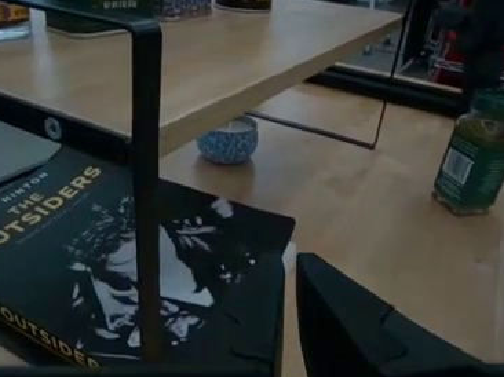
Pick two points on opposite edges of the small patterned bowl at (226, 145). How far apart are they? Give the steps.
True span ≈ 5.9 cm
Opposite edges: (204, 157), (256, 131)
Apparent span = √((256 - 204)² + (157 - 131)²) = 58 px
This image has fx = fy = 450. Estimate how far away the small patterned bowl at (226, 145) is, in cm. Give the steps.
Distance from the camera = focal length × true span / apparent span = 450 × 5.9 / 58 = 45.8 cm
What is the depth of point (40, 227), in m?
0.294
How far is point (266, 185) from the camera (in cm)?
42.0
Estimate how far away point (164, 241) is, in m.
0.289
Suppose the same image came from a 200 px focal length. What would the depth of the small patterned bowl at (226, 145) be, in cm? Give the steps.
Distance from the camera = focal length × true span / apparent span = 200 × 5.9 / 58 = 20.3 cm
